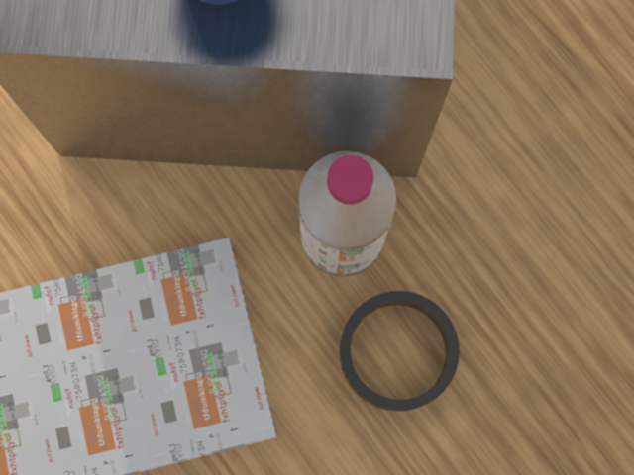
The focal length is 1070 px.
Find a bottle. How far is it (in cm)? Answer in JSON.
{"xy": [345, 213], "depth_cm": 70.7}
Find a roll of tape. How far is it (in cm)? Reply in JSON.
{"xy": [434, 317], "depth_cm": 83.2}
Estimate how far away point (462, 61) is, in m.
0.896
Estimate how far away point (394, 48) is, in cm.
65.2
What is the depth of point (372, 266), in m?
0.860
